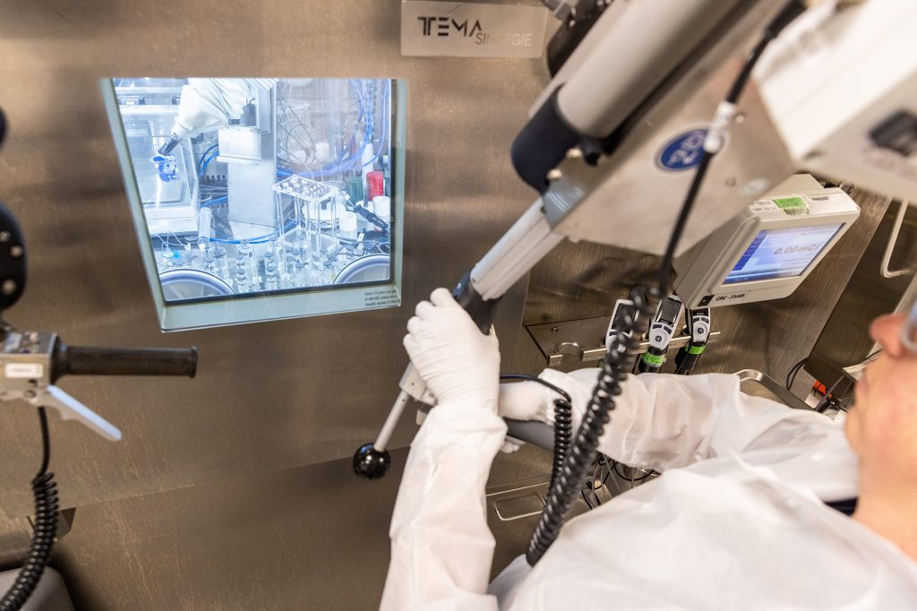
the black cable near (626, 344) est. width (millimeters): 20
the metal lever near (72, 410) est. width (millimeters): 18
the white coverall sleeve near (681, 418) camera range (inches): 35
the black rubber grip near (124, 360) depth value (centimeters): 58
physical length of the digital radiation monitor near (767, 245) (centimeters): 28
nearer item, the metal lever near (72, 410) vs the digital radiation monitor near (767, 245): metal lever
